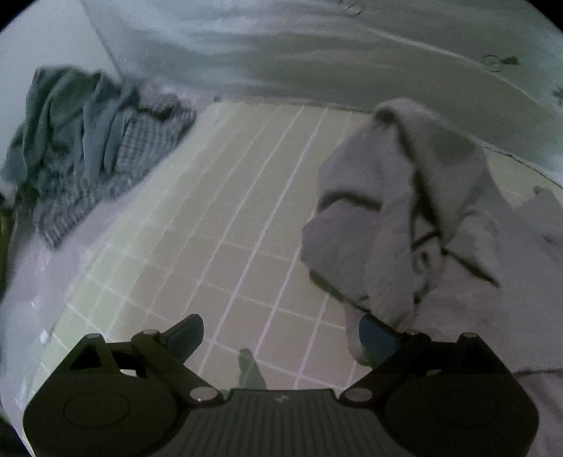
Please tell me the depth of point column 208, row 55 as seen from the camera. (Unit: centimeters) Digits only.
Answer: 34.2
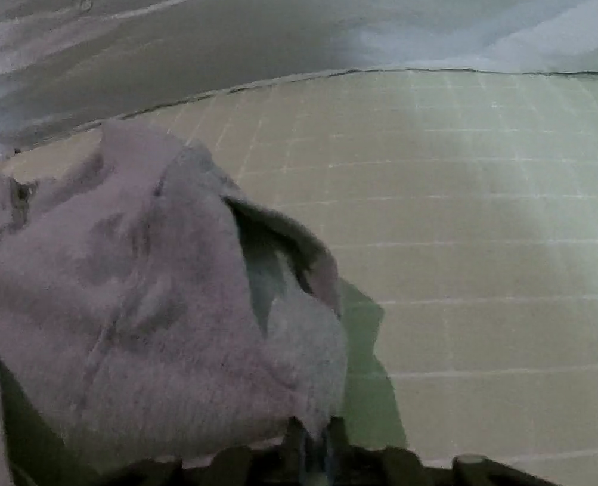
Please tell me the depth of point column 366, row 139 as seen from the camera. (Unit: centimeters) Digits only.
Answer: 37.3
